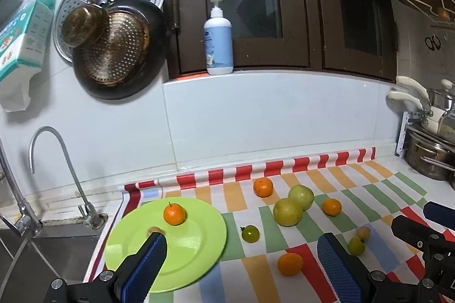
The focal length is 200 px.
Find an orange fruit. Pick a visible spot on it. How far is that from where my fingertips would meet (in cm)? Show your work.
Where the fingertips would meet: pixel (241, 231), depth: about 13.1 cm
Orange fruit: pixel (263, 186), depth: about 40.7 cm
Forward = object depth - fingertip depth = 40.7 - 13.1 = 27.6 cm
Right of the fingertips: about 4.4 cm
Down from the fingertips: about -2.0 cm
Total distance = sqrt(forward^2 + right^2 + down^2) = sqrt(27.6^2 + 4.4^2 + (-2.0)^2) = 28.0 cm
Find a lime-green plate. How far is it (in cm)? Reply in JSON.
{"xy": [196, 243], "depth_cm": 31.1}
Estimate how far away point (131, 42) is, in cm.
26.4
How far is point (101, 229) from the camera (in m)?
0.367
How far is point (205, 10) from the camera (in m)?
0.344
